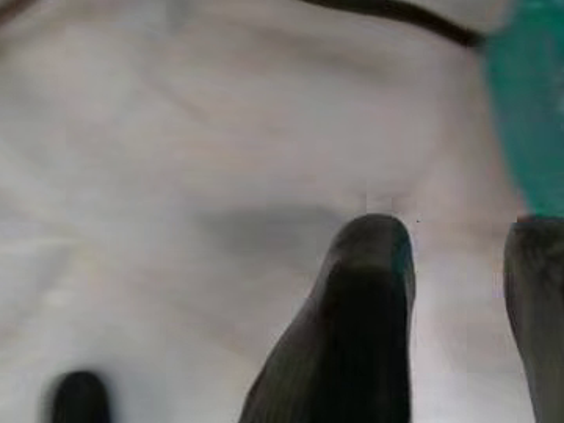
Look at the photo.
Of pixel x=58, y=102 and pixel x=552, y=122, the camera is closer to pixel x=552, y=122.
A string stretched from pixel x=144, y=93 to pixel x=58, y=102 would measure 4.0 inches.
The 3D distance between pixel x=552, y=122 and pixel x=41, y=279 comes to 20.7 inches.
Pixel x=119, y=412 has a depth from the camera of 25.5 inches.
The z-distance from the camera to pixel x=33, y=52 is 30.9 inches.
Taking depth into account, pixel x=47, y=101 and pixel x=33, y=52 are 2.8 inches apart.
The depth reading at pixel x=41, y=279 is 27.1 inches.
